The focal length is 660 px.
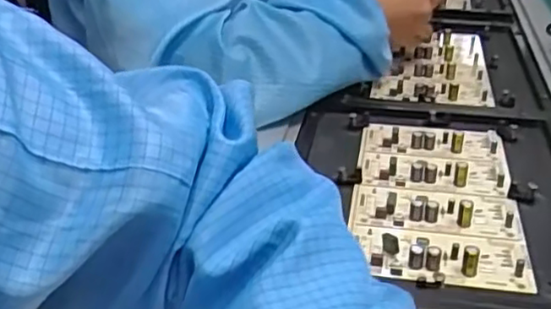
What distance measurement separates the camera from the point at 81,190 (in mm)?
252

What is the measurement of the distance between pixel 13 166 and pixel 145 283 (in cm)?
7.9

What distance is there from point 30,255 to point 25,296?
0.015 metres

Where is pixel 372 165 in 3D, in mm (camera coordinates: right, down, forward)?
(85, 9, 580)

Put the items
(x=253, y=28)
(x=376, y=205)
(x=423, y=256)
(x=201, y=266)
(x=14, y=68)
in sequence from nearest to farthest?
(x=14, y=68), (x=201, y=266), (x=423, y=256), (x=376, y=205), (x=253, y=28)

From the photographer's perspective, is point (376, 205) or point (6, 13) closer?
point (6, 13)

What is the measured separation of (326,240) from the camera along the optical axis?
0.276m

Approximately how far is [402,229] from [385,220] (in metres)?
0.017

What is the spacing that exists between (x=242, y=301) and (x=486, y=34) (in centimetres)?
78.8

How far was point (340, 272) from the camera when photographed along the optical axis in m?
0.270

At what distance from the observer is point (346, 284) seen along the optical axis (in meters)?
0.267

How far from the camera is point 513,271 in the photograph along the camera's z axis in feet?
1.471

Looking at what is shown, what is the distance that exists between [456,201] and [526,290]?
98mm

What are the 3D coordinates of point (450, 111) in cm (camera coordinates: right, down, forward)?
(17.7, -4.3, 66.1)

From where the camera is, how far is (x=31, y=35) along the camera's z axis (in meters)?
0.267

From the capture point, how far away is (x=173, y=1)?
60.1cm

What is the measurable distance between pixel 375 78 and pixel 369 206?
0.259 m

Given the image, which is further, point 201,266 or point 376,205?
point 376,205

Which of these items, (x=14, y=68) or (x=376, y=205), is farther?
(x=376, y=205)

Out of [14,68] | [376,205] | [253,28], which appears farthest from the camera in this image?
[253,28]

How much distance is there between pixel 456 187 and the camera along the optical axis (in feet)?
1.797

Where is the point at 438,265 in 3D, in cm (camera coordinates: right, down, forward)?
(11.1, 7.6, 45.1)

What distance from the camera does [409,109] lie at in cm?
67.5
